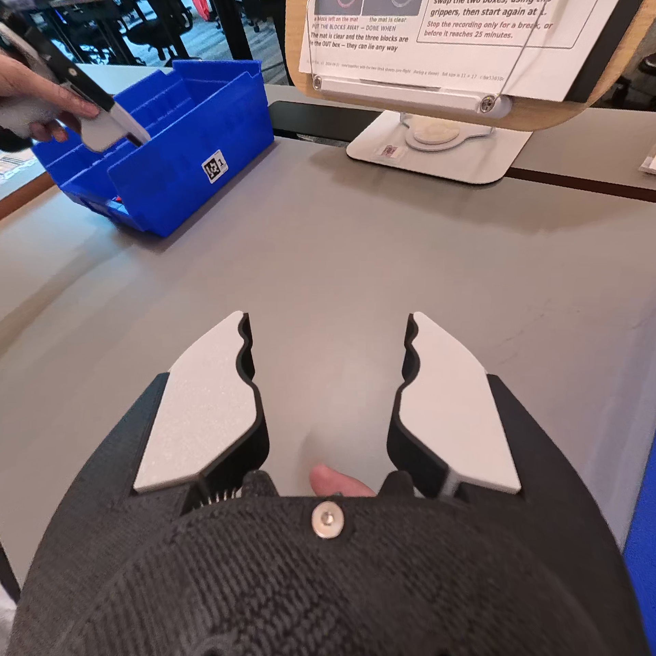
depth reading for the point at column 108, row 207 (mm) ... 364
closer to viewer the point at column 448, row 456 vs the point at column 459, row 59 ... point at column 448, row 456
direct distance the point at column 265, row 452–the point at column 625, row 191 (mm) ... 433
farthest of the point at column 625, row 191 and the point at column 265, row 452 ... point at column 625, row 191
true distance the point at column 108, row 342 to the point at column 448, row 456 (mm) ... 373
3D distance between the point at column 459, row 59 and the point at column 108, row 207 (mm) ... 430
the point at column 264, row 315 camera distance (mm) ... 294
